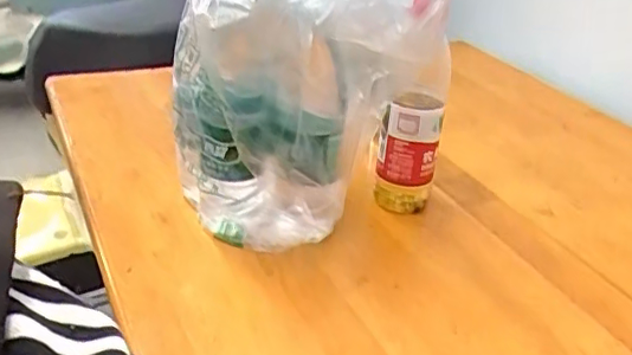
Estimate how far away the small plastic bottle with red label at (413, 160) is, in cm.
69.0
